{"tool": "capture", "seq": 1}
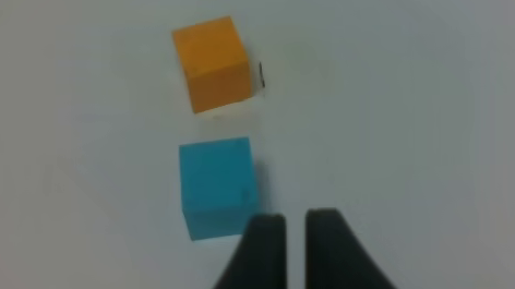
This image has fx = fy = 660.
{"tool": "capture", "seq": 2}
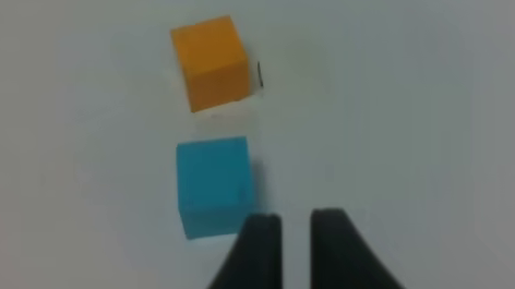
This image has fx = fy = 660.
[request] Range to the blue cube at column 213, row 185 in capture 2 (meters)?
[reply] 0.351 m
